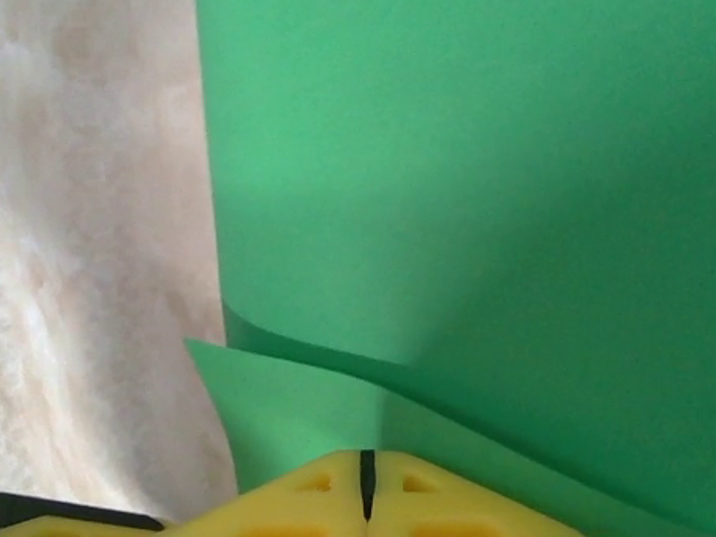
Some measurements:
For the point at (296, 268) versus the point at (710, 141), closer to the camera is the point at (710, 141).
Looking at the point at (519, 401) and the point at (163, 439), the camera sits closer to the point at (519, 401).
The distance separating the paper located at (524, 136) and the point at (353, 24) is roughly 3.3 cm.
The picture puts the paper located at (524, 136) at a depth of 7.6 cm.
